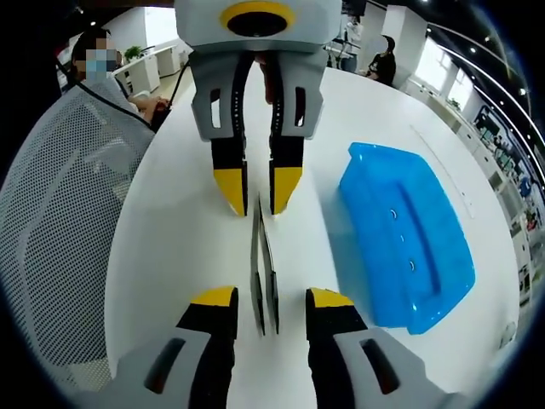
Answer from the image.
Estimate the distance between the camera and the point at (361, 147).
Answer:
0.149 metres
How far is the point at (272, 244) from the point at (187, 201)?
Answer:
0.092 metres
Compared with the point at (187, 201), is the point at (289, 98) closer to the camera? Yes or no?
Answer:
Yes
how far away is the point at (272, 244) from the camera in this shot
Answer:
0.148 metres
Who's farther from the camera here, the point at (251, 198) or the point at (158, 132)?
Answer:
The point at (158, 132)
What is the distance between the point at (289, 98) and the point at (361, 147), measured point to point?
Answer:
0.090 metres
